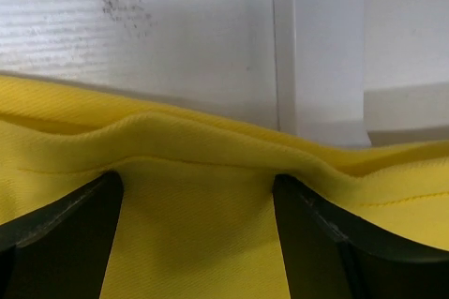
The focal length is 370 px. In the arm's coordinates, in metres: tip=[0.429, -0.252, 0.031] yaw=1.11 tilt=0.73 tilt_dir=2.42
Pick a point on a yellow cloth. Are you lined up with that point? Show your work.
Yellow cloth: pixel (196, 283)
Spot straight below the gripper: (196, 180)
Gap right in the image ~ -0.001 m
Gap up in the image ~ -0.042 m
Image right, in the arm's axes = (cos(yaw), sin(yaw)) = (cos(1.11), sin(1.11)) = (0.445, 0.896)
Image up, in the arm's axes = (-sin(yaw), cos(yaw)) = (-0.896, 0.445)
Move = gap right * image right + gap up * image up = -0.001 * (0.445, 0.896) + (-0.042) * (-0.896, 0.445) = (0.037, -0.020) m
New position = tip + move = (0.429, -0.252) + (0.037, -0.020) = (0.466, -0.272) m
Distance to move = sqrt(0.037**2 + (-0.020)**2) = 0.042 m
Lined up (within 0.02 m)? 0.042 >= 0.02, so no
